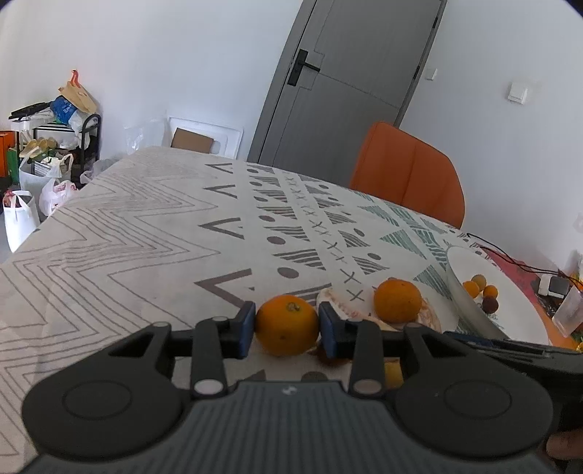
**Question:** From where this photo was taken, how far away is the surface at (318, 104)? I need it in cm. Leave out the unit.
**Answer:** 145.4

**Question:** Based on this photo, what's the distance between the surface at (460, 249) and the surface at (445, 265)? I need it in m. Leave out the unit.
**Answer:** 0.036

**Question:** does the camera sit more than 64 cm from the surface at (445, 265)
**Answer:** nope

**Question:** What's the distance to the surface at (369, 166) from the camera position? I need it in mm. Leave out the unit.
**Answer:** 673

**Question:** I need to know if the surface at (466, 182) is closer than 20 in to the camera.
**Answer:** nope

